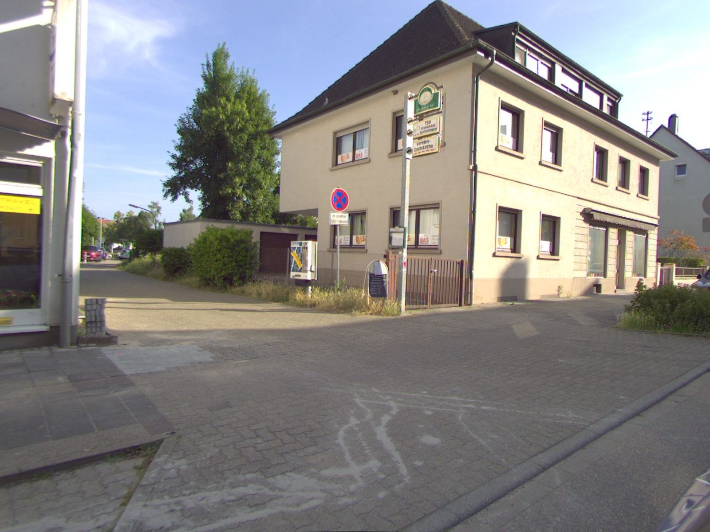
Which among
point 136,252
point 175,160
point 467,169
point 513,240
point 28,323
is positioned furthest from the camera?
point 136,252

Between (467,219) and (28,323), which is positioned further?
(467,219)

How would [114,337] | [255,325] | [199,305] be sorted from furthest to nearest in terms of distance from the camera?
[199,305] > [255,325] > [114,337]

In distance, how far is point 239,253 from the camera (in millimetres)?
15822

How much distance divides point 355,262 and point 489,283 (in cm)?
528

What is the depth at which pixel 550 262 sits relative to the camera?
1569 cm

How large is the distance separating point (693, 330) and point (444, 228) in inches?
255

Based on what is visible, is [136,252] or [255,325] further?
[136,252]

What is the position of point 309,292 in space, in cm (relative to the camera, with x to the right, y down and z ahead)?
(-123, 70, 1195)

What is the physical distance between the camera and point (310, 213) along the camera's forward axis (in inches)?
848

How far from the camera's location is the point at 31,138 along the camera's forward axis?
585 centimetres

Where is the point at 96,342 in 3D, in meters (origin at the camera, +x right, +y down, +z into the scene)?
(-3.74, 1.07, 6.38)

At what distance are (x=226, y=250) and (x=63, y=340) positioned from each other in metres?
9.54

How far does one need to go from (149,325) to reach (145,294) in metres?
5.62

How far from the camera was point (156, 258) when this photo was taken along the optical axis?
2359 cm

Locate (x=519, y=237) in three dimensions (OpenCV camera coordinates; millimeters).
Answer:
(5452, -914, 14566)

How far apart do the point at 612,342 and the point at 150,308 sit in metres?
9.83

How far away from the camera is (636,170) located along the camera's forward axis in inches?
812

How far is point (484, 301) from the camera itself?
13.2m

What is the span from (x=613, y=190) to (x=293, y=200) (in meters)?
14.1

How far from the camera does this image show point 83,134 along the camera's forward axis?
20.3 feet

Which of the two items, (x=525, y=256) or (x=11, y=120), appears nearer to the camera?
(x=11, y=120)

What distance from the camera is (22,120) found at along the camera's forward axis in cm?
534
